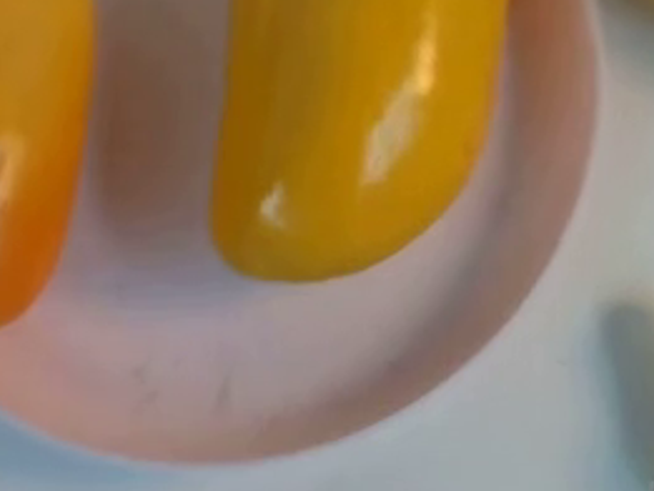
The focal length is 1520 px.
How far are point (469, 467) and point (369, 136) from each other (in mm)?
89

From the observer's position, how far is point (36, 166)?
0.330 meters

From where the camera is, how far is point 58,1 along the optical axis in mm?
343

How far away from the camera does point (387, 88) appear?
1.065 ft

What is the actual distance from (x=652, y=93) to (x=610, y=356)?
68 mm

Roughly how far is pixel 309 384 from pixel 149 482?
4.5cm

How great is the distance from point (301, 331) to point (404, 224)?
4.7cm

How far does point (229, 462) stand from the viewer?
346 millimetres

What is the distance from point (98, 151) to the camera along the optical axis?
379 mm

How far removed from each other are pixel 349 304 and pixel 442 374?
30mm

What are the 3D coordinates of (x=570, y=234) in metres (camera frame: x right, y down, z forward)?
(0.059, -0.003, 0.379)

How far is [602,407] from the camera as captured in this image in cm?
36.9

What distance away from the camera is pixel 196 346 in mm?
368

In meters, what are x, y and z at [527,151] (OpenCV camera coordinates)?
(0.049, -0.023, 0.377)

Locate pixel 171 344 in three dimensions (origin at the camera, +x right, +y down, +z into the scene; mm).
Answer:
(-38, 24, 369)

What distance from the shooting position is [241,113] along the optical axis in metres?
0.336

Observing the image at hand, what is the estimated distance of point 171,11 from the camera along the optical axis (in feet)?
1.273

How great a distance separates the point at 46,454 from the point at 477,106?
0.432 ft
